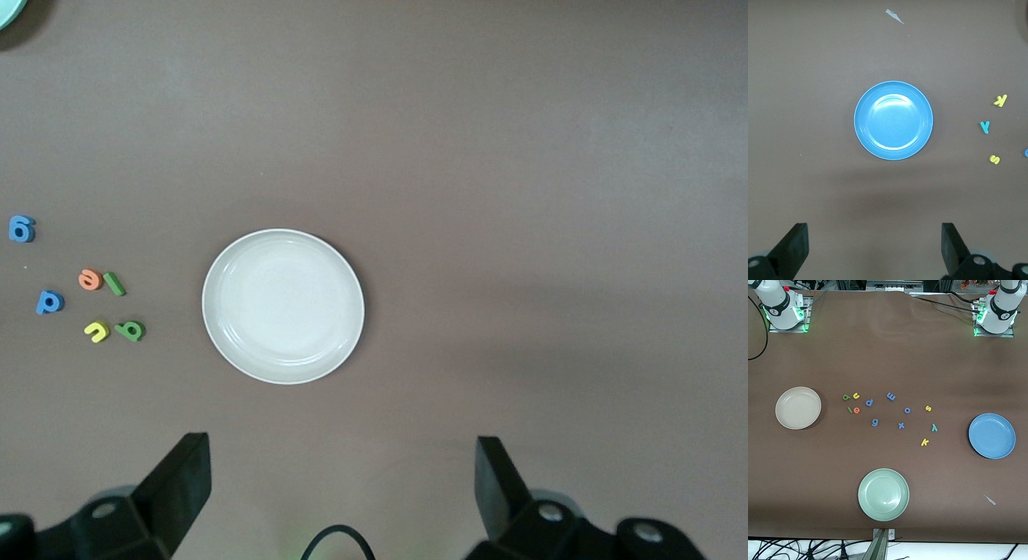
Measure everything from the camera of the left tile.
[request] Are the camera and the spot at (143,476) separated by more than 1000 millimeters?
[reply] Nope.
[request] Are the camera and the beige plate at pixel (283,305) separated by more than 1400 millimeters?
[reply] Nope.
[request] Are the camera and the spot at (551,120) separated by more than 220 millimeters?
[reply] Yep.
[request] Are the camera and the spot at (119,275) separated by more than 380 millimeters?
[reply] Yep.
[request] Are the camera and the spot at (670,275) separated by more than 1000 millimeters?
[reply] Nope.
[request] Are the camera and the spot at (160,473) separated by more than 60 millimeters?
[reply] Yep.
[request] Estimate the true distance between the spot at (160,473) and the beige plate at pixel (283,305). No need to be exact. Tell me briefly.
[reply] Somewhere around 458 millimeters.
